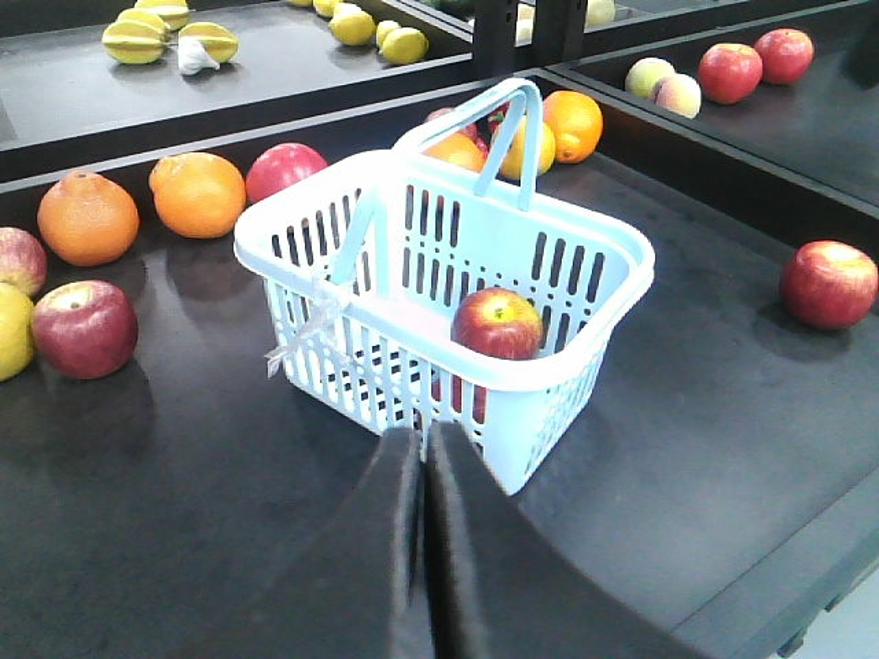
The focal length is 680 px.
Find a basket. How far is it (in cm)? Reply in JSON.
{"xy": [339, 291], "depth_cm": 42.4}
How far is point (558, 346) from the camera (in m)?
0.58
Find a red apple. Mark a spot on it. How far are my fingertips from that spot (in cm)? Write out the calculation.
Where the fingertips would meet: pixel (424, 471), depth ≈ 12.0 cm
Red apple: pixel (731, 67), depth ≈ 108.1 cm
Ahead = object depth - fingertip depth = 108.1 - 12.0 = 96.1 cm
Right of the fingertips ≈ 48.8 cm
Down from the fingertips ≈ -40.2 cm
Distance = sqrt(ahead^2 + right^2 + down^2) = sqrt(96.1^2 + 48.8^2 + (-40.2)^2) = 115.0 cm
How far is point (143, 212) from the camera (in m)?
0.78
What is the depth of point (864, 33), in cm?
147.1
